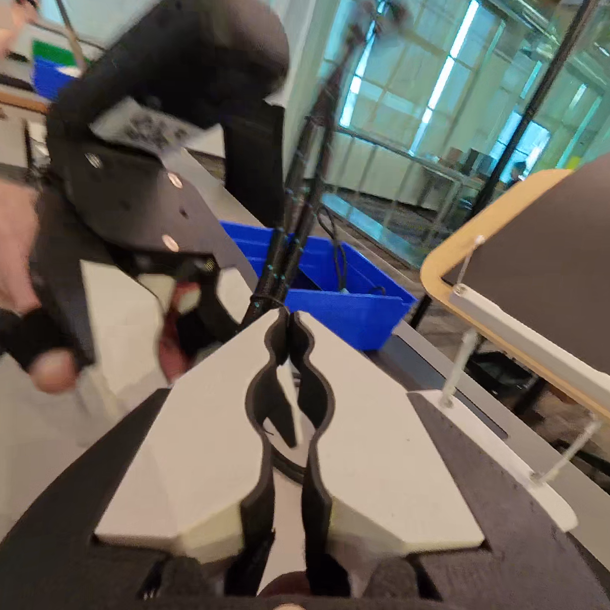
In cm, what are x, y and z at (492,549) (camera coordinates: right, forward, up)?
(2.9, 6.0, -3.8)

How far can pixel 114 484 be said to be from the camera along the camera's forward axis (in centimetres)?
6.7

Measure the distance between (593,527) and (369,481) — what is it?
54.2cm

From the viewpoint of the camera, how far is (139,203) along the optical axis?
17.7cm

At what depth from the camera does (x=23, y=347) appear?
0.471ft

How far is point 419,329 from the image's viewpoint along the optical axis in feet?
9.174

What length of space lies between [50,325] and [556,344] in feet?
1.343

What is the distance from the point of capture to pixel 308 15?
15.874 ft

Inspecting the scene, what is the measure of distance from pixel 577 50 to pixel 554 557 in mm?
5827

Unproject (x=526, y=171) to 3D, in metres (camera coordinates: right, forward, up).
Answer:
(2.647, 5.239, 1.537)

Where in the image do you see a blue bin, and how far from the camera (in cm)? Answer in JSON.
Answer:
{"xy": [344, 314], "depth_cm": 56.5}

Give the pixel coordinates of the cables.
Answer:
(294, 246)

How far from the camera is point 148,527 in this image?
0.060 metres

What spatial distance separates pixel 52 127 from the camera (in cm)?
18.1

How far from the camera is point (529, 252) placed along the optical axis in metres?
0.465
